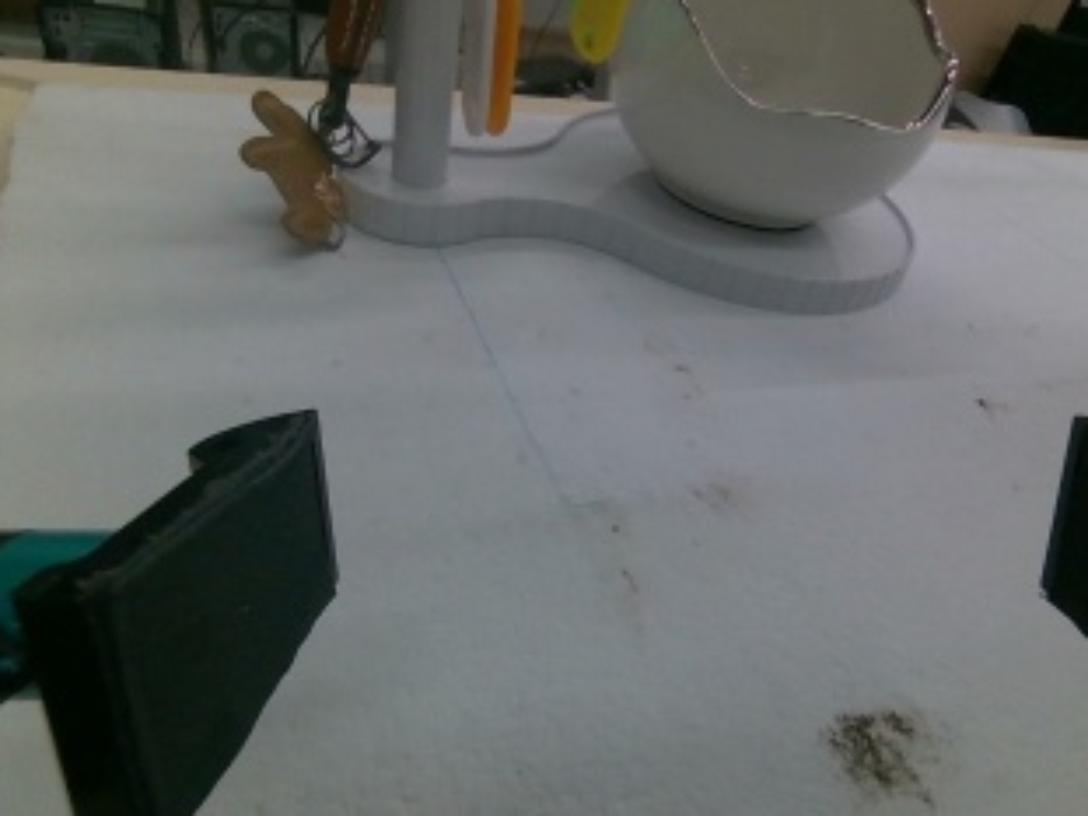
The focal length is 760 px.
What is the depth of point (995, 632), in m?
0.193
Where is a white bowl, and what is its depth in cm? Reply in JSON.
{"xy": [785, 78], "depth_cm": 35.9}
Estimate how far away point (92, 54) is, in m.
1.194
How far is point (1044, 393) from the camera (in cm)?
29.3
